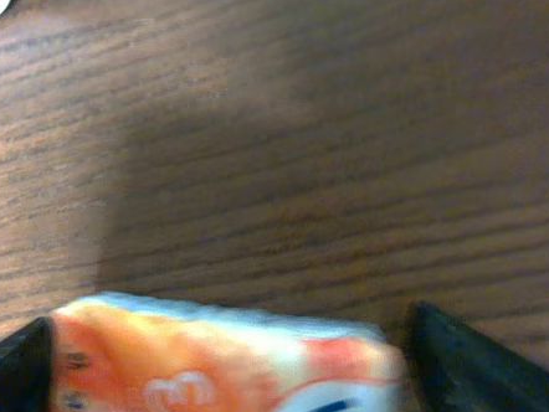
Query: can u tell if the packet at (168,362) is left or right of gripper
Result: Should be left.
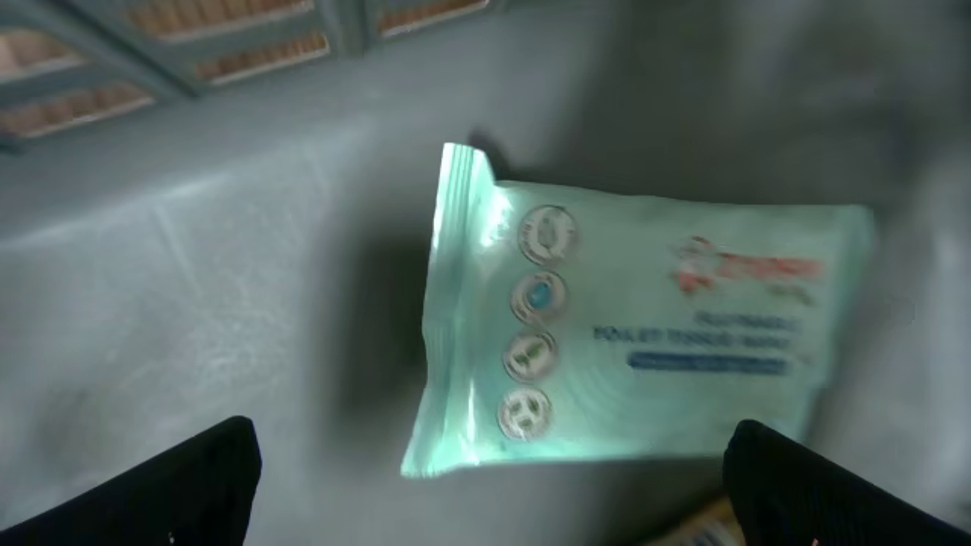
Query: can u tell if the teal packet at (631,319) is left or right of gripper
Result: Should be right.
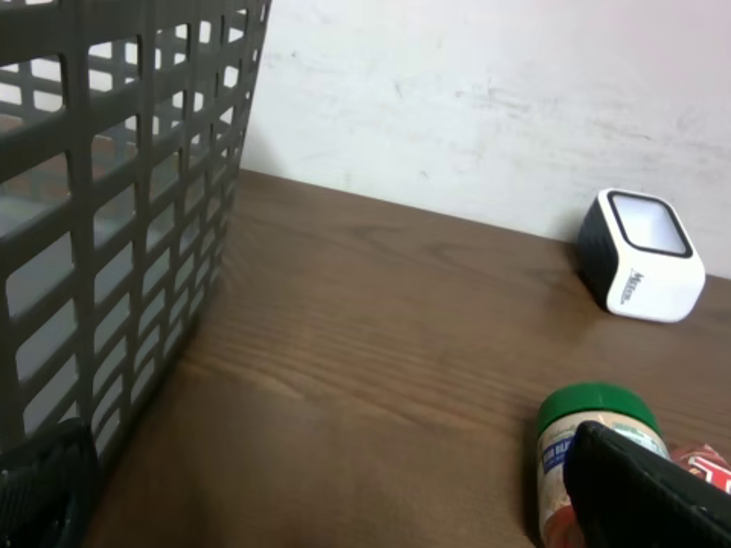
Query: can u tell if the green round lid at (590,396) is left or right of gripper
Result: Should be right.
